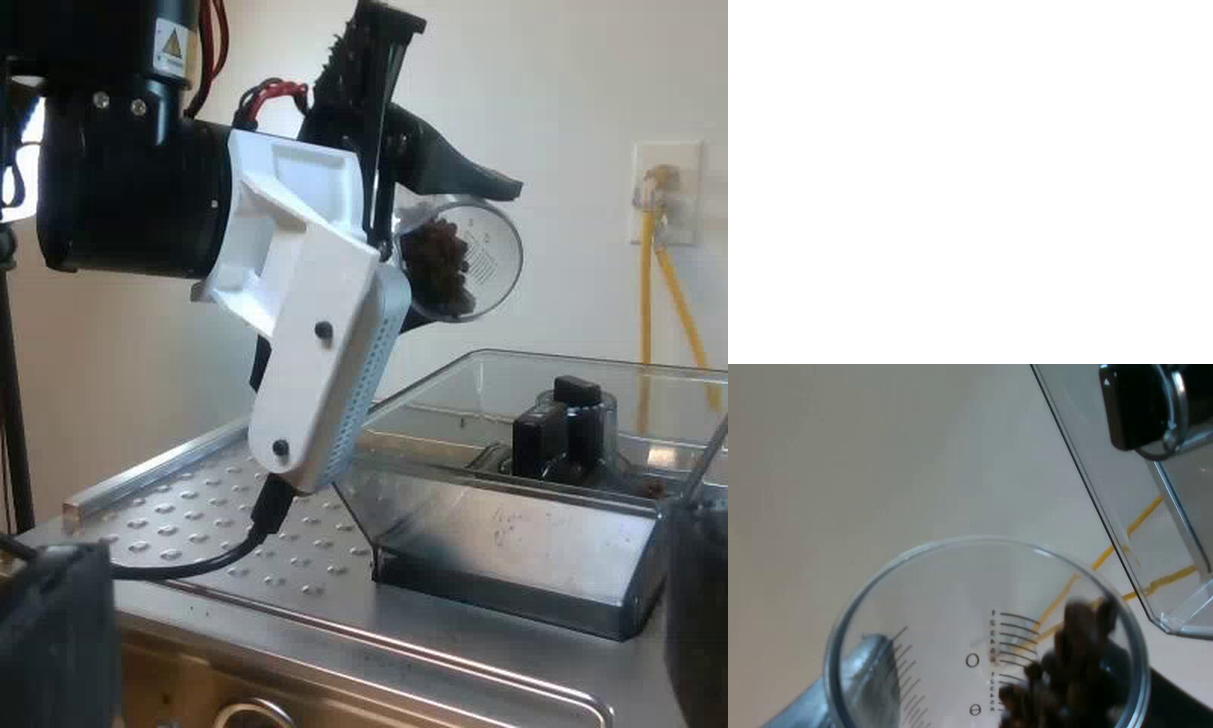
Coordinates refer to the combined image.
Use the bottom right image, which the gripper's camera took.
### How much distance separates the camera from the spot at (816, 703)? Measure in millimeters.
About 81mm

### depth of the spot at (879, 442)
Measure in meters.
About 0.613m

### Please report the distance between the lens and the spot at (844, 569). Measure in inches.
About 24.6in

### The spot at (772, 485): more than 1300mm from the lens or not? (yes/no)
No

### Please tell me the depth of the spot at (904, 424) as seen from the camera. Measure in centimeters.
About 61.6cm

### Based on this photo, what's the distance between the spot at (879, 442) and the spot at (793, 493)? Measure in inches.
About 5.1in

